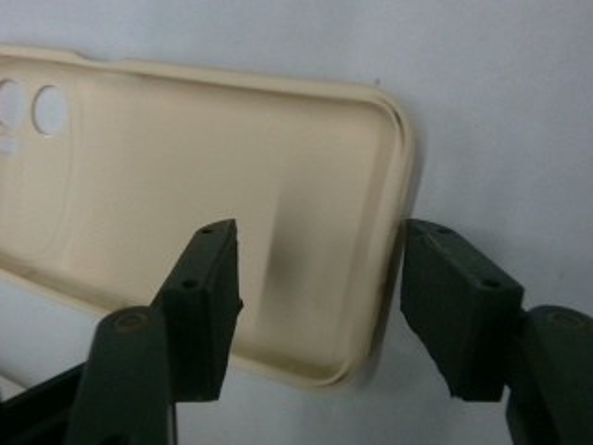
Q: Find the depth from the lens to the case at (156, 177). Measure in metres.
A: Around 0.129 m.
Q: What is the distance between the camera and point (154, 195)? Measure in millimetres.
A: Its depth is about 130 mm.
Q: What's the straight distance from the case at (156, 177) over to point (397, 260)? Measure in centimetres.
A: Just about 7.9 cm.
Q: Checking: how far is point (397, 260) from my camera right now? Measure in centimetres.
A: I'd estimate 10.8 cm.
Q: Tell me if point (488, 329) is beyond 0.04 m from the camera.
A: yes
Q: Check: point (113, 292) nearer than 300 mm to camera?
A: yes
